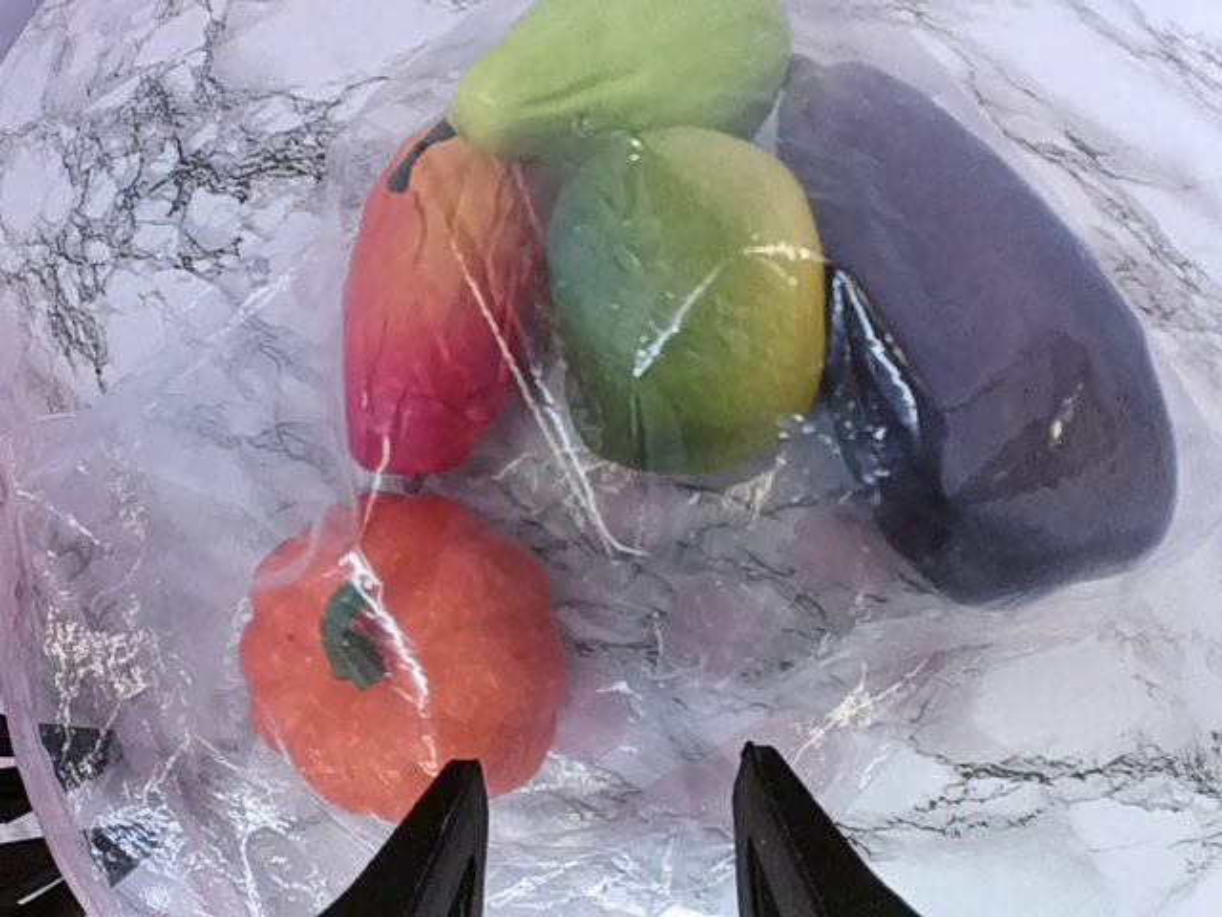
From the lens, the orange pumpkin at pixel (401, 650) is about 5.0 in away.
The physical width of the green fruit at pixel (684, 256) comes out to 1.8 in.
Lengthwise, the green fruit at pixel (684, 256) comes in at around 2.6 in.
